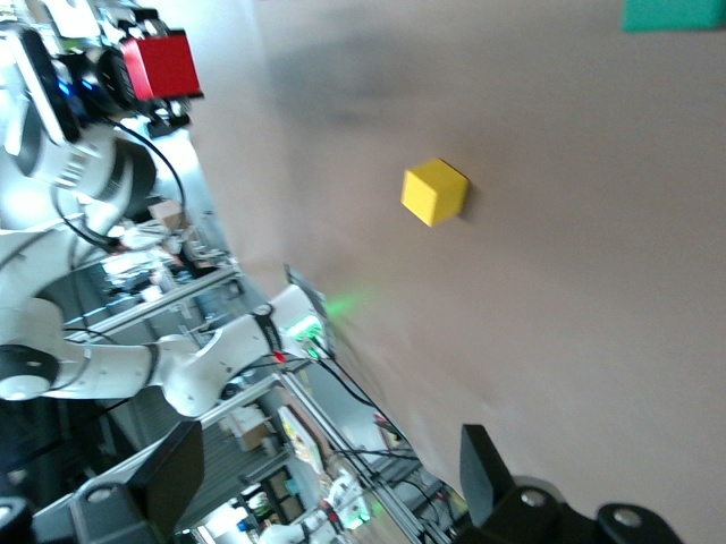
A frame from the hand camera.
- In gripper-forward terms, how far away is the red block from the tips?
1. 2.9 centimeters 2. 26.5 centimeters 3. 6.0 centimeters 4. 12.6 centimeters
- 2.
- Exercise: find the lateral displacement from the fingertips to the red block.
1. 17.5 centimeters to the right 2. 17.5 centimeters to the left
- 2.
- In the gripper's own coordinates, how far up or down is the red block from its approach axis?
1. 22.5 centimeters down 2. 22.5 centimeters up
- 2.
